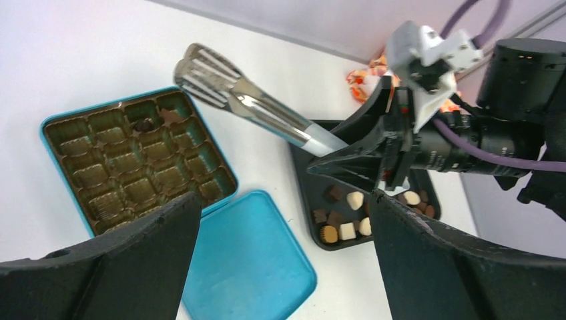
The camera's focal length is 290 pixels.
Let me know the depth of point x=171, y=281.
I'd say 10.9 cm.
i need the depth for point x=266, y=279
42.7 cm.
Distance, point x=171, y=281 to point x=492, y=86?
The distance is about 27.4 cm.
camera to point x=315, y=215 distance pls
I'd estimate 49.0 cm.
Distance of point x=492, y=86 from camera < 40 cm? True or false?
True.
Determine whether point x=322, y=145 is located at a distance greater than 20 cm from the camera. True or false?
True.
